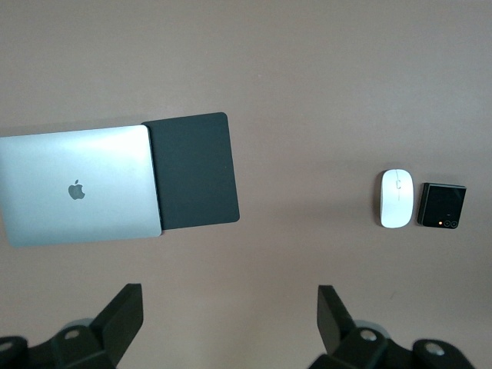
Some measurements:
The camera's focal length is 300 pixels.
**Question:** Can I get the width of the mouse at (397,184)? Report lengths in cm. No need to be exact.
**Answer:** 6cm or so.

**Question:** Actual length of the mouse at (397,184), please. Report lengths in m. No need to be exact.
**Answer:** My estimate is 0.11m.

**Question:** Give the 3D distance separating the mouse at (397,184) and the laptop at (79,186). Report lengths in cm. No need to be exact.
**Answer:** Roughly 59cm in a straight line.

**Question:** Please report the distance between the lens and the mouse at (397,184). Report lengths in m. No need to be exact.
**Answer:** Depth: 0.54m.

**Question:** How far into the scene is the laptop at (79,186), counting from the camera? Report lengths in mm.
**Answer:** The camera is 562mm from the laptop at (79,186).

